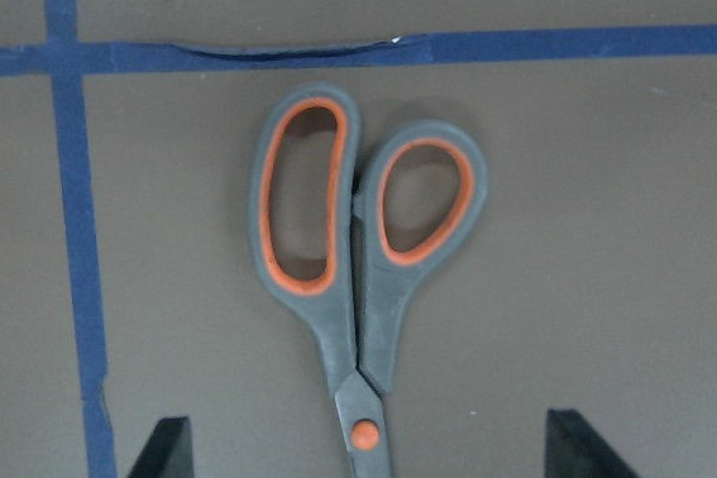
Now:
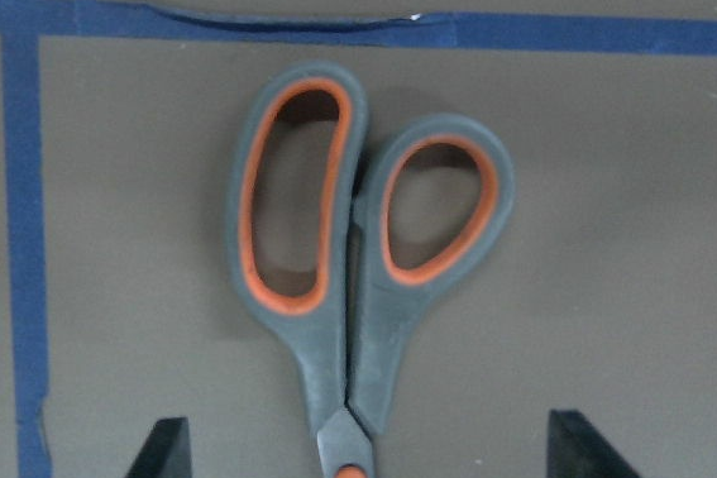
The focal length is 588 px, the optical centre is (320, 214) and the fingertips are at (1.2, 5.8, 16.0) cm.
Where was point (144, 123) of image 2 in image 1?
[174, 143]
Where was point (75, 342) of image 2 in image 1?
[127, 328]
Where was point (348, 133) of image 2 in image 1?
[345, 141]
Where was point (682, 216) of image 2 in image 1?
[636, 196]
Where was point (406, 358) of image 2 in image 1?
[406, 327]
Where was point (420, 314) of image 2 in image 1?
[415, 289]
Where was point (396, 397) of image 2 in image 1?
[399, 360]
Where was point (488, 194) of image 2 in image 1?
[466, 185]
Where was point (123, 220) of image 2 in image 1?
[161, 225]
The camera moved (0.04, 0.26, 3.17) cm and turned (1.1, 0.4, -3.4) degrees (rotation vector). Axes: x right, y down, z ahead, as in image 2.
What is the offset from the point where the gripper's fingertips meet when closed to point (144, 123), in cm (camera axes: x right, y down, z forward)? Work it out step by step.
In image 1: (174, 143)
Lens distortion: small
Without the rotation = (174, 143) rotated by (-1.1, -0.4, 3.4) degrees = (174, 146)
Shift in x = 174 − 144 = 30 px
Pixels from centre = 174 − 320 = -146 px
Depth = (focal length × move right − pixels from centre × move ahead) / shift = (588 × 0.04 − (-146) × 3.17) / 30 = (23.52 − (-462.82)) / 30 = 486.34 / 30 = 16.2 cm
Right of the camera = (x − centre x) × depth / focal length = (144 − 320) × 16.2 / 588 = -4.8 cm
Down from the camera = (y − centre y) × depth / focal length = (123 − 214) × 16.2 / 588 = -2.5 cm
From the fingertips = (right, down, depth) − fingertips = (-4.8, -2.5, 16.2) − (1.2, 5.8, 16.0) = (-6.0, -8.3, 0.2) cm
Between the fingers? no
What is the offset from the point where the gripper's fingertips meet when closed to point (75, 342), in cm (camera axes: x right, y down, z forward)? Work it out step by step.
In image 1: (127, 328)
Lens distortion: small
Without the rotation = (127, 328) rotated by (-1.1, -0.4, 3.4) degrees = (115, 328)
Shift in x = 115 − 75 = 40 px
Pixels from centre = 115 − 320 = -205 px
Depth = (focal length × move right − pixels from centre × move ahead) / shift = (588 × 0.04 − (-205) × 3.17) / 40 = (23.52 − (-649.85)) / 40 = 673.37 / 40 = 16.8 cm
Right of the camera = (x − centre x) × depth / focal length = (75 − 320) × 16.8 / 588 = -7.0 cm
Down from the camera = (y − centre y) × depth / focal length = (342 − 214) × 16.8 / 588 = 3.7 cm
From the fingertips = (right, down, depth) − fingertips = (-7.0, 3.7, 16.8) − (1.2, 5.8, 16.0) = (-8.2, -2.1, 0.8) cm
Between the fingers? no
